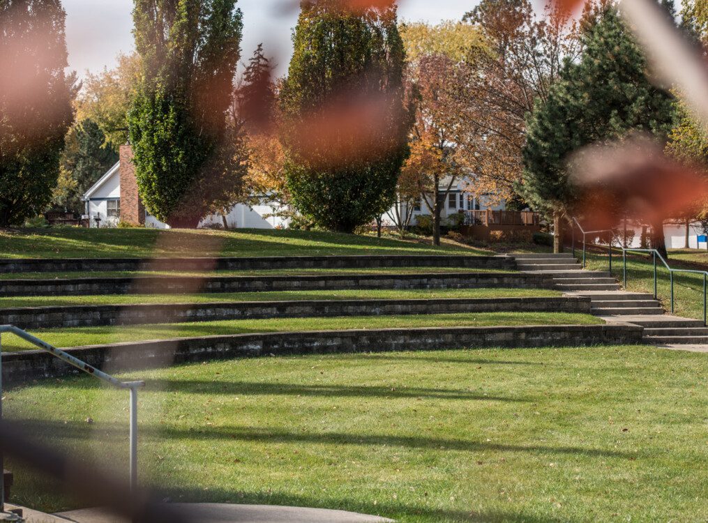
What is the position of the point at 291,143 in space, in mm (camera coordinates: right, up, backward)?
(-2206, 4130, -27688)

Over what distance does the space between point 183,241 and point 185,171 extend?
3446 millimetres

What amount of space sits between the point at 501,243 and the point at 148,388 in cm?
3268

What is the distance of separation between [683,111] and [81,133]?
56.4 metres

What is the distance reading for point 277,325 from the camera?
14297 mm

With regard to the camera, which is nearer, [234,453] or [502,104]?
[234,453]

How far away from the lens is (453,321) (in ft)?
50.9

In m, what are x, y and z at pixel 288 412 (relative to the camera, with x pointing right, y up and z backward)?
(-0.72, -1.67, -8.71)

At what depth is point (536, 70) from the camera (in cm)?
3244

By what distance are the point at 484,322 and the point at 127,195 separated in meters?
37.6

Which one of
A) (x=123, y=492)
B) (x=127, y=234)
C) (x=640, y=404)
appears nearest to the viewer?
(x=123, y=492)

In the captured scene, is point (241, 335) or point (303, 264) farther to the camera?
point (303, 264)

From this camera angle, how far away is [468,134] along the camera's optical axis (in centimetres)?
3619

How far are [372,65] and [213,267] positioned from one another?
11.0 metres

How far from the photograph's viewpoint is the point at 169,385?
1019 centimetres

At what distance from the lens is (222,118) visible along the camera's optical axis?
27.1 m

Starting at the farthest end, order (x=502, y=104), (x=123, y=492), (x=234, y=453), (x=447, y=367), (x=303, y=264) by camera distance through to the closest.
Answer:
1. (x=502, y=104)
2. (x=303, y=264)
3. (x=447, y=367)
4. (x=234, y=453)
5. (x=123, y=492)

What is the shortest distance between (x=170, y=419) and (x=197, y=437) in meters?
0.86

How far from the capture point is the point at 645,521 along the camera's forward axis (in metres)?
5.23

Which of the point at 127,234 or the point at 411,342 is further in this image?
the point at 127,234

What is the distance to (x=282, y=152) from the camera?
2975 centimetres

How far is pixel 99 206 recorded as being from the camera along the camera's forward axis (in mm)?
54000

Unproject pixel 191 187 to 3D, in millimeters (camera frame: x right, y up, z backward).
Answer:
(-5547, 2511, -26891)
